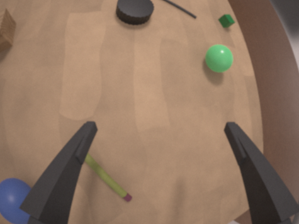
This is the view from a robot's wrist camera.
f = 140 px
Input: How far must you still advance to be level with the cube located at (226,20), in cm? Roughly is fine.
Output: Roughly 22 cm.
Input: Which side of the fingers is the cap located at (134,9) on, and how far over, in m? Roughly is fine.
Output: For the cap located at (134,9): 0.04 m left.
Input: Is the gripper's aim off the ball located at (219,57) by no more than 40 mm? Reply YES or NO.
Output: NO.
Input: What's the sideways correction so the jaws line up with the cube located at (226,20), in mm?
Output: For the cube located at (226,20): 130 mm right.
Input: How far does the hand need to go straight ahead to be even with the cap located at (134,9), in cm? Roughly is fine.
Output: About 14 cm, forward only.
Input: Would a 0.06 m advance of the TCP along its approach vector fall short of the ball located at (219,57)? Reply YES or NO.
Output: YES.
